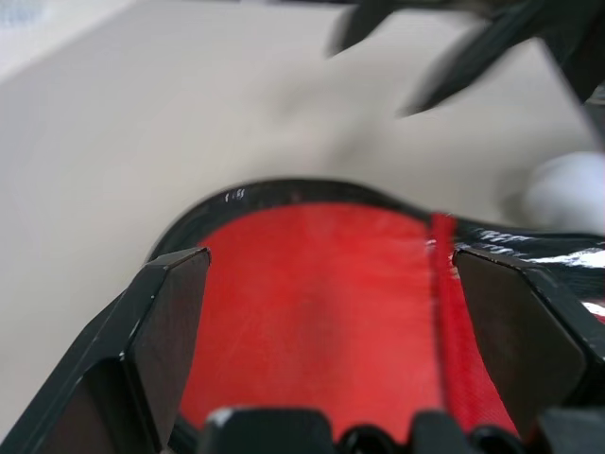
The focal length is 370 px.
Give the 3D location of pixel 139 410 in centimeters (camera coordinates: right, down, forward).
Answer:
(-2.8, 3.1, 6.3)

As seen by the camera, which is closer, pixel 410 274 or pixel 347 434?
pixel 347 434

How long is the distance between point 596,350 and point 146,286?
0.077 m

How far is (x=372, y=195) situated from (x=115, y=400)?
21.6cm

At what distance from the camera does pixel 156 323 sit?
0.219 ft

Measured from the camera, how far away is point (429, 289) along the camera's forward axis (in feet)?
0.682

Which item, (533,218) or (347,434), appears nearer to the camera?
(347,434)

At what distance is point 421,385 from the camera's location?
0.171m

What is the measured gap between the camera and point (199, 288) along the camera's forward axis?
9.6cm

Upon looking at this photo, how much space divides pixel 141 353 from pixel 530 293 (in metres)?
0.072

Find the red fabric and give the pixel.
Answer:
[321,312]

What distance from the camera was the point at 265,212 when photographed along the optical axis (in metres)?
0.246

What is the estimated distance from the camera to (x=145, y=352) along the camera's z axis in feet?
0.207

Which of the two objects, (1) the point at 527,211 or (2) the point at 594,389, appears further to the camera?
(1) the point at 527,211

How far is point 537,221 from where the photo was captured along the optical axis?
23.9cm

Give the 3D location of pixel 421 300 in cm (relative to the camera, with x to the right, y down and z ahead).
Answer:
(6.5, 3.9, 20.4)

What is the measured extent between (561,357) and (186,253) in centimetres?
8.1

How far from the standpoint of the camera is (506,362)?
7.8 cm
